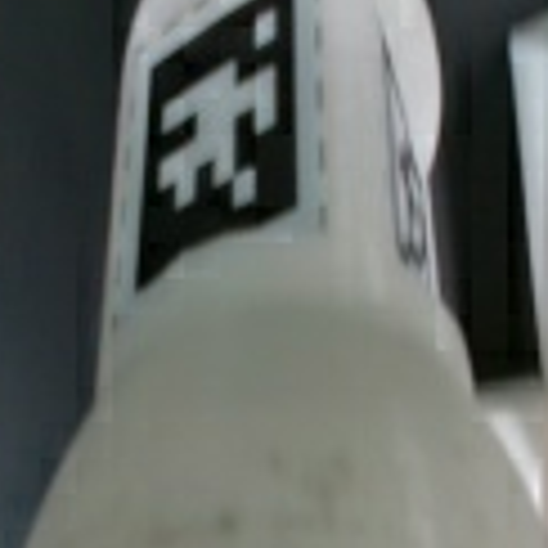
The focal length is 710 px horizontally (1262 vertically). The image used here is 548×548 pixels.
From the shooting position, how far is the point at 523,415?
174 millimetres

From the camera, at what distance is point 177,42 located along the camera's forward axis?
105 mm

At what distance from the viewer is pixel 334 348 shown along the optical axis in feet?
0.24

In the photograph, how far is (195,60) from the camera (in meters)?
0.10

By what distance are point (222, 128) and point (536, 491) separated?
0.375ft

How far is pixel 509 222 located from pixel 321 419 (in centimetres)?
11.8

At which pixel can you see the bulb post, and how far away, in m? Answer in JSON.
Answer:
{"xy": [267, 433], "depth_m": 0.068}

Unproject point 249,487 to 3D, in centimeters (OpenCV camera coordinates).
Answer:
(-0.2, 1.1, 6.6)

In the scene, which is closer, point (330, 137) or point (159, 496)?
point (159, 496)

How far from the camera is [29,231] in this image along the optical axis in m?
0.15

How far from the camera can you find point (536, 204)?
167mm

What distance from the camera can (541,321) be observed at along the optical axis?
0.575ft

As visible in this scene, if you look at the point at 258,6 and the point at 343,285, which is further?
the point at 258,6

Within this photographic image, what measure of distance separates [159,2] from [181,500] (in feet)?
0.19

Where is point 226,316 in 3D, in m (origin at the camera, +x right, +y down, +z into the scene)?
(-0.005, 0.003, 0.076)

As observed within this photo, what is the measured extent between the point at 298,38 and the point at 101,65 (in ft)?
0.23

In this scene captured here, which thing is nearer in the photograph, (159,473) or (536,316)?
(159,473)

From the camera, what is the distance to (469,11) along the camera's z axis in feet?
0.54
